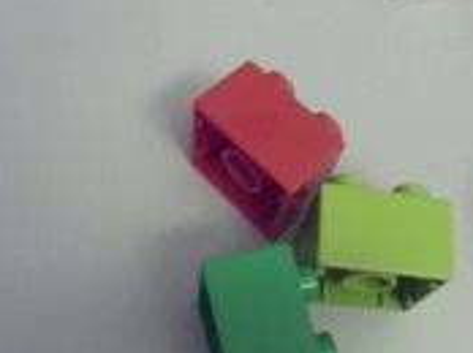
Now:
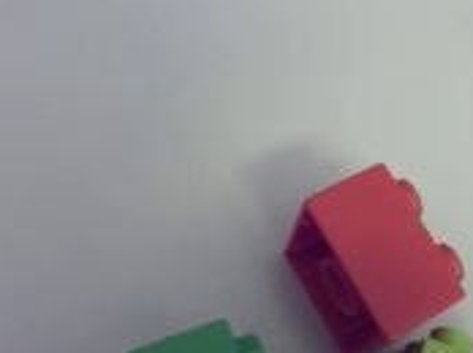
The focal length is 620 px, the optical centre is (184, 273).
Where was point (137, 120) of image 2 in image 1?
[41, 90]
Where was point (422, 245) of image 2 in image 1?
[302, 117]
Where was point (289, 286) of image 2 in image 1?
[200, 187]
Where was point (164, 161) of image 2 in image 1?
[72, 116]
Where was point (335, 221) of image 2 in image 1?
[222, 112]
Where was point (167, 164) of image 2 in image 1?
[75, 118]
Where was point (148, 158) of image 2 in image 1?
[58, 117]
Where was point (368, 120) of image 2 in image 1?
[237, 43]
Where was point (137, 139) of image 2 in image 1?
[45, 105]
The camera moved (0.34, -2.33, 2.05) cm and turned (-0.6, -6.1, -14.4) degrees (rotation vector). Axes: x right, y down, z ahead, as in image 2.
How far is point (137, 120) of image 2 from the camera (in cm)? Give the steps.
In image 1: (41, 90)
Lens distortion: too large to triangulate
Depth by eye ~ 15.6 cm
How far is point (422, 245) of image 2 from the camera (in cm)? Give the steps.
In image 1: (302, 117)
Lens distortion: too large to triangulate
Depth by eye ~ 11.2 cm
